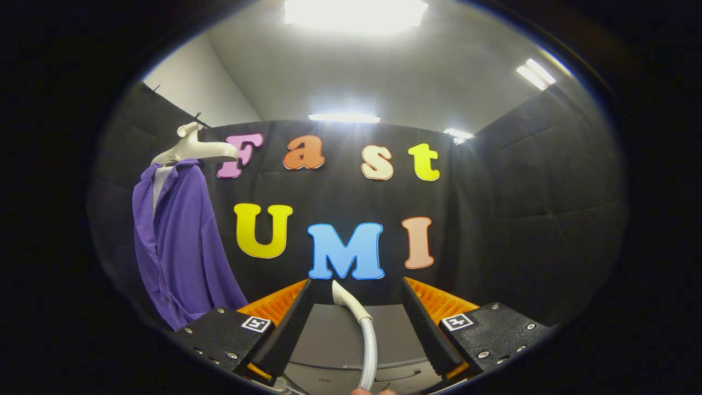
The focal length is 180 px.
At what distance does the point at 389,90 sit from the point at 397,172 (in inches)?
74.33

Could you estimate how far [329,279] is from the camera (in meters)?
0.758

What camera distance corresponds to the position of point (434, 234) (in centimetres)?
86.6

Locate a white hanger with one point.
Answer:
(193, 148)

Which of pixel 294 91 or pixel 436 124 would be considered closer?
pixel 294 91

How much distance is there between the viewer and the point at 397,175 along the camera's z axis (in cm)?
92.2

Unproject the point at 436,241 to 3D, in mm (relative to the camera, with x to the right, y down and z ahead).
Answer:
(421, 223, 860)

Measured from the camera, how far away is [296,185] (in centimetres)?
83.8

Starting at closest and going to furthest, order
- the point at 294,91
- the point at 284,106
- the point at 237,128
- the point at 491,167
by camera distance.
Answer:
the point at 491,167 < the point at 237,128 < the point at 294,91 < the point at 284,106

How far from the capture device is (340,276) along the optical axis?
767mm

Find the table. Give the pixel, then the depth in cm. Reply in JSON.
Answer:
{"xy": [340, 329], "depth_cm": 33.3}

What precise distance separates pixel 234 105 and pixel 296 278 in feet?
8.477

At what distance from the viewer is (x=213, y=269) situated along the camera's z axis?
0.232 meters

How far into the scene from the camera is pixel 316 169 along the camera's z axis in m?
0.874

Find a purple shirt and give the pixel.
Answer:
[178,241]

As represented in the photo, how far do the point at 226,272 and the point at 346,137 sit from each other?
0.920 meters

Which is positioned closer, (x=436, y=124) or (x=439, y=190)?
(x=439, y=190)

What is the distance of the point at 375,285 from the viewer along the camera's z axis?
777 millimetres

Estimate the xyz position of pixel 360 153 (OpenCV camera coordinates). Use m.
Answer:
(0.019, -0.314, 0.925)

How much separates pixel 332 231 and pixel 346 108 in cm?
247.9
